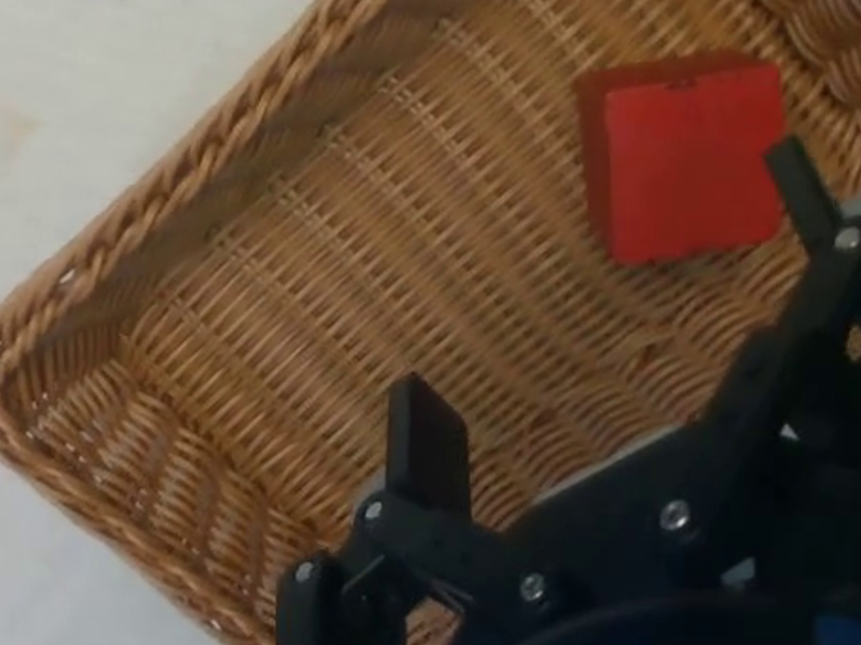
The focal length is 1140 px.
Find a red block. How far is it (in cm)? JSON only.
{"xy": [680, 155], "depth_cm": 32.7}
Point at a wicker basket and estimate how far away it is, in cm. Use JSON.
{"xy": [93, 293], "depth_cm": 35.4}
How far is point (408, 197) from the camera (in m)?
0.387
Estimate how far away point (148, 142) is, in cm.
39.1
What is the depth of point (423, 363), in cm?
40.9
